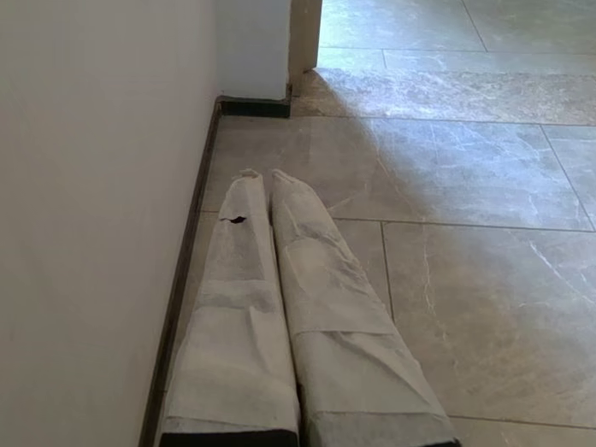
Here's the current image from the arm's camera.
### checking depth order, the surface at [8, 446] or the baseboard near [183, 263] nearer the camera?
the surface at [8, 446]

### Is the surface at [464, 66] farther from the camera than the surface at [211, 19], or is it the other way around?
the surface at [464, 66]

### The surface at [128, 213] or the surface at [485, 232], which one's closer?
the surface at [128, 213]

